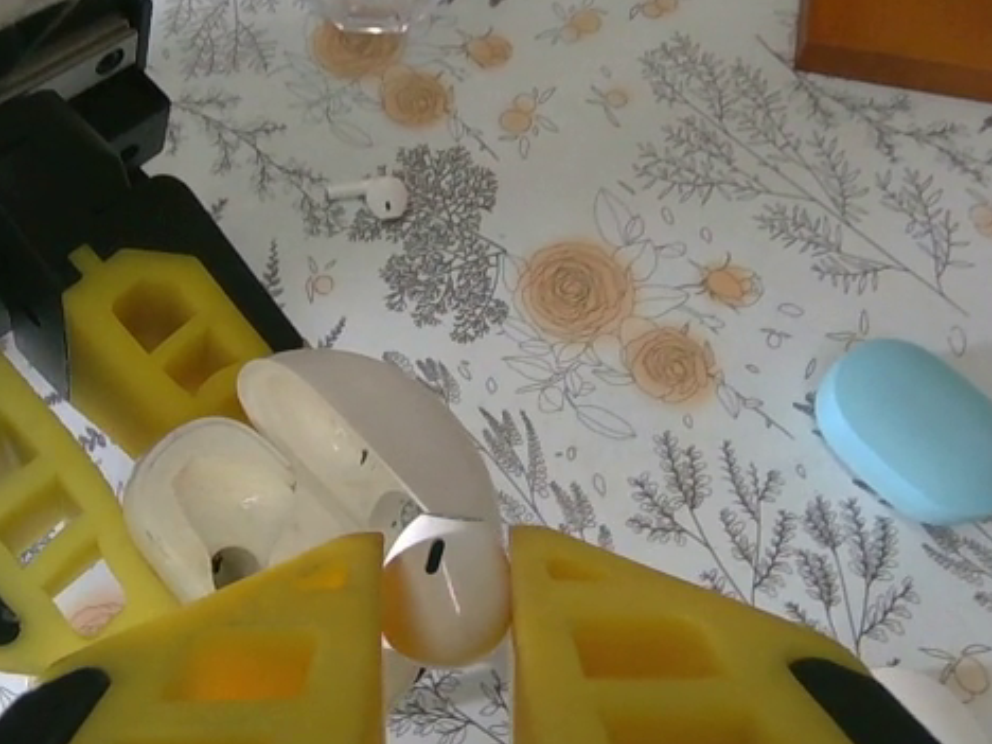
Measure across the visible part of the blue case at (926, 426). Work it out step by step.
Real span ≈ 4.4 cm
Edges: (875, 493), (965, 378)
Span in the image = √((965 - 875)² + (493 - 378)²) = 146 px
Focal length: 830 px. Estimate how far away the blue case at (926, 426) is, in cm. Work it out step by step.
Depth = focal length · real span / span in the image = 830 · 4.4 / 146 = 25.0 cm
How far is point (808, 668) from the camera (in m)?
0.062
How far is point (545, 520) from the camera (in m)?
0.261
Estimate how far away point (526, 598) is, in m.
0.073
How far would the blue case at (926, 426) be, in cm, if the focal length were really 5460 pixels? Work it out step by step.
Depth = focal length · real span / span in the image = 5460 · 4.4 / 146 = 164.5 cm
